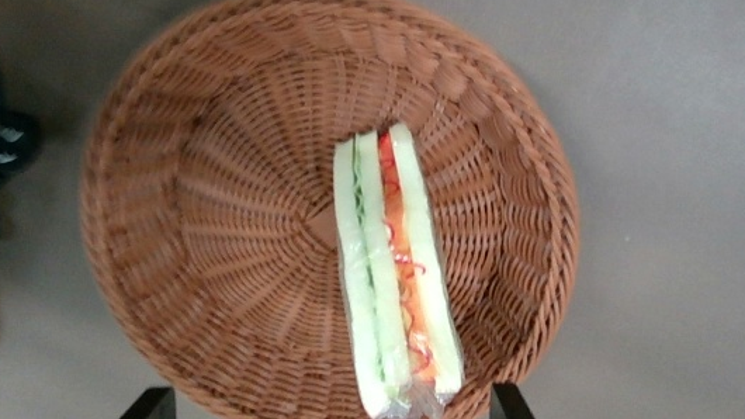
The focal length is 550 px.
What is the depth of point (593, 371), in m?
0.387
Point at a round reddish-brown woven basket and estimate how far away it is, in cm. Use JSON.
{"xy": [207, 204], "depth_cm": 35.5}
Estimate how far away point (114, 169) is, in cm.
32.0
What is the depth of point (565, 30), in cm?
31.9
